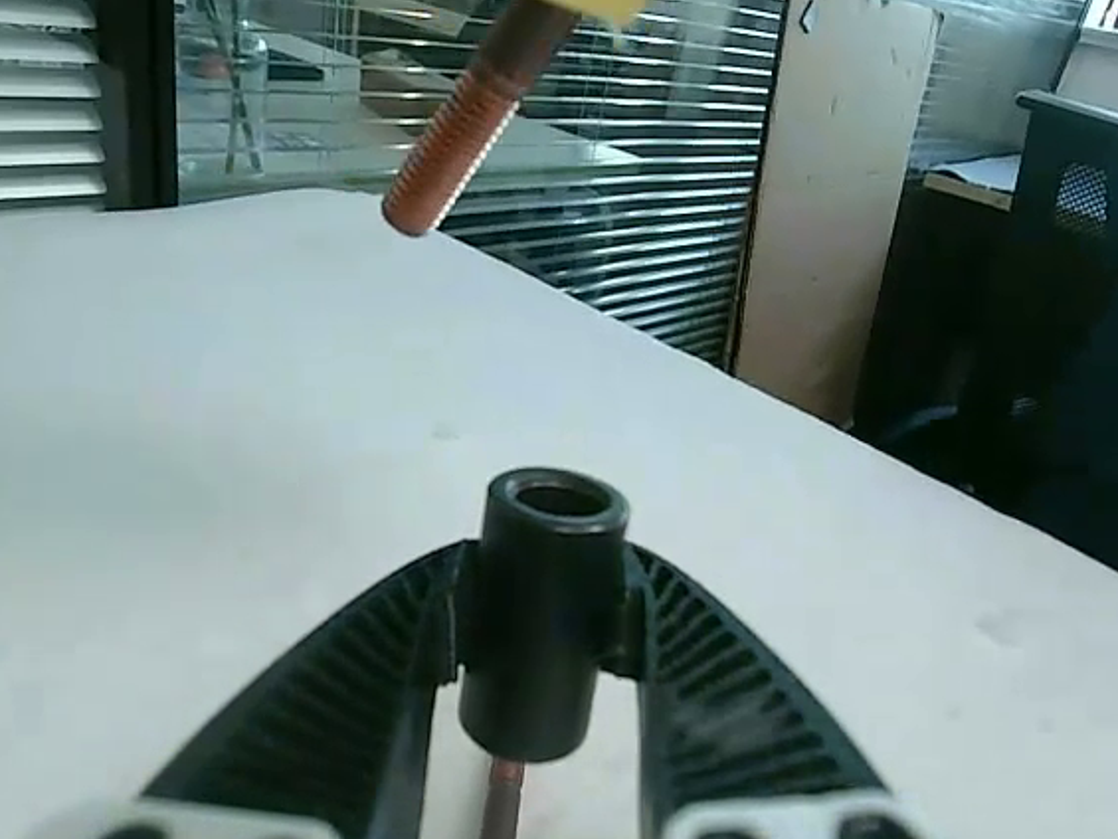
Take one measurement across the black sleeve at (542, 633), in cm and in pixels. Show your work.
True size ≈ 4.4 cm
Endpoints: (536, 763), (551, 469)
Size in pixels = √((551 − 536)² + (763 − 469)²) = 294 px
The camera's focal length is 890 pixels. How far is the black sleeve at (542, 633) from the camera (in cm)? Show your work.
Depth = focal length × true size ÷ size in pixels = 890 × 4.4 ÷ 294 = 13.3 cm
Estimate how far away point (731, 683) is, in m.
0.101
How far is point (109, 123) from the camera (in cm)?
71.5
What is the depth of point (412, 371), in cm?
52.8
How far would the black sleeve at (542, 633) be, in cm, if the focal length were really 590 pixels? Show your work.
Depth = focal length × true size ÷ size in pixels = 590 × 4.4 ÷ 294 = 8.8 cm
